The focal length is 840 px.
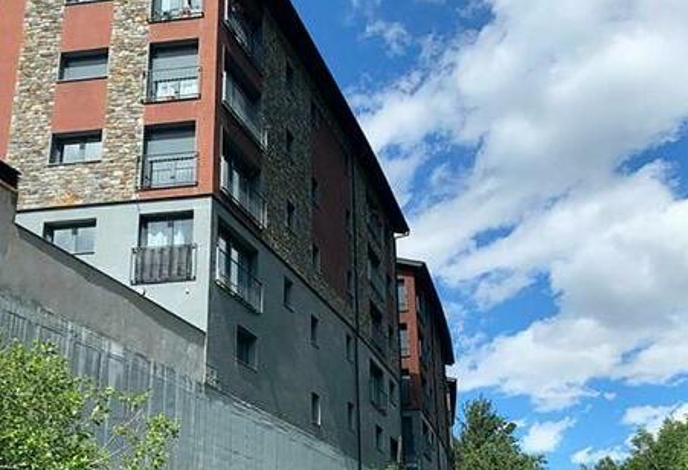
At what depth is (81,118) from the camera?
2638 centimetres

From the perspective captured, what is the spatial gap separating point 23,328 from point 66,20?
14976 millimetres

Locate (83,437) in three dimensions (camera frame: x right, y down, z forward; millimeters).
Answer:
(-3269, 2540, 10537)

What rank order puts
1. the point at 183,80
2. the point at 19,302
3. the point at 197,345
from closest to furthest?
the point at 19,302
the point at 197,345
the point at 183,80

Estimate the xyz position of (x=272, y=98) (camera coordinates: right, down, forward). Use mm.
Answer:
(-2573, -4905, 31079)

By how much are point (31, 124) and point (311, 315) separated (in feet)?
37.9

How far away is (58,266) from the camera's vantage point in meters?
17.7

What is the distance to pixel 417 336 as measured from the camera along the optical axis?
2005 inches

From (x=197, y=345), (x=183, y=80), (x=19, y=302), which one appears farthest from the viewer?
(x=183, y=80)

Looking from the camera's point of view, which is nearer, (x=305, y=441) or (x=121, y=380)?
(x=121, y=380)

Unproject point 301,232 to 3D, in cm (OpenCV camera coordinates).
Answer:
(-158, -6, 3158)

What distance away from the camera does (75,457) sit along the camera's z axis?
10.0m

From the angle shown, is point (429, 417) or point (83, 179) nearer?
point (83, 179)

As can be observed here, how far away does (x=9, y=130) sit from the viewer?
1048 inches

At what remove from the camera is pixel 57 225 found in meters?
25.1

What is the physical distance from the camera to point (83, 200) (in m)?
25.1

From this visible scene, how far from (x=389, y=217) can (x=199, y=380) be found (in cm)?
2632

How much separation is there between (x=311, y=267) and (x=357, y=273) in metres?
6.47

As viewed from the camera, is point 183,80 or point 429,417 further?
point 429,417

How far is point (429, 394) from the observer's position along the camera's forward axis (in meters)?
52.6

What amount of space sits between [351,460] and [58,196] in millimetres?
15589

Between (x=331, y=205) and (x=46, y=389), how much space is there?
26.0 metres

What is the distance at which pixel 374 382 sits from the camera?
39.0 m
